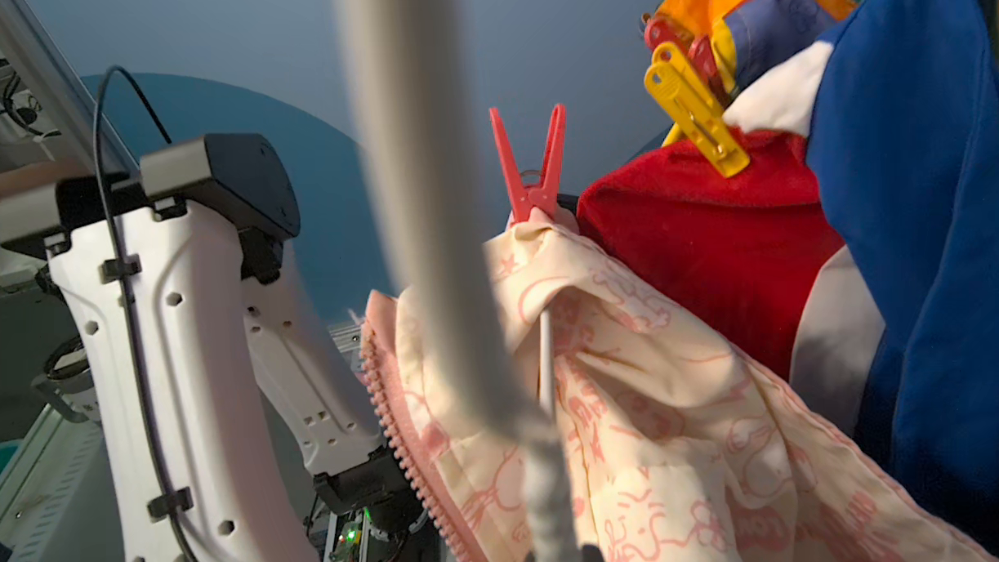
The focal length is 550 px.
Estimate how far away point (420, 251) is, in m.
0.061
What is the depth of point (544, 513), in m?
0.076
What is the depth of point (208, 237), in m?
0.251
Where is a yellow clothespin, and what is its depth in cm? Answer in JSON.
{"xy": [673, 84], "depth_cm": 23.3}
